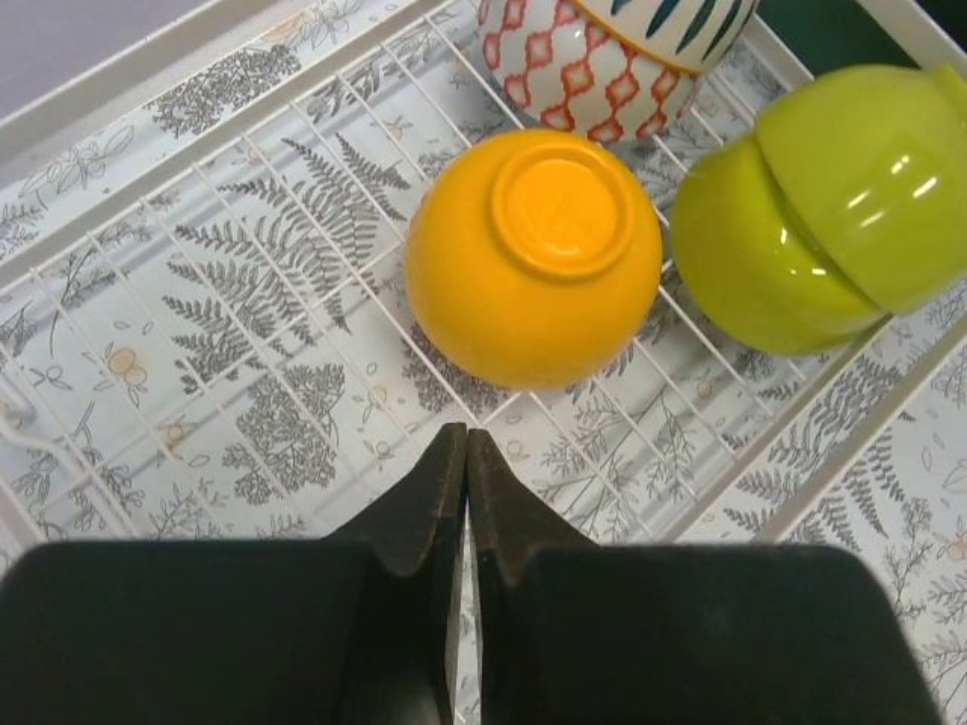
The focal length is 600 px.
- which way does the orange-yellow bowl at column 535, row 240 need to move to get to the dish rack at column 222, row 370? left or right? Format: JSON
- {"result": "left"}
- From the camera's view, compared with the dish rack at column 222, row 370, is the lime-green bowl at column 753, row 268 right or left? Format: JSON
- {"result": "right"}
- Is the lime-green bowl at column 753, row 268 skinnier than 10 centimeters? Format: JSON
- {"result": true}
